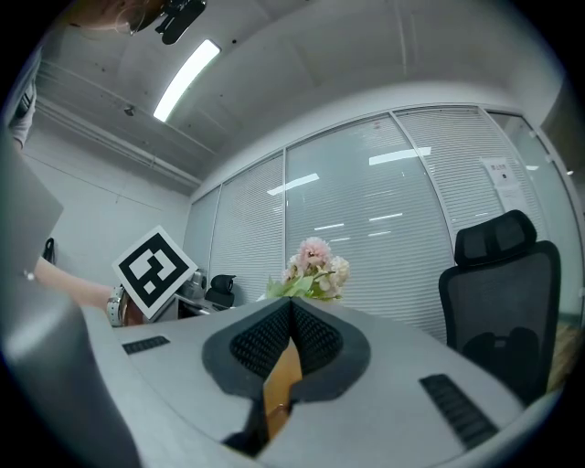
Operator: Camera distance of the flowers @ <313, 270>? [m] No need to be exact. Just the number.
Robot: 0.2
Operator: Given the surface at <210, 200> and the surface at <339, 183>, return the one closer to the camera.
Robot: surface at <339, 183>
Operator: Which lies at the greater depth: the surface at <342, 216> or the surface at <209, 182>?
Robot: surface at <209, 182>
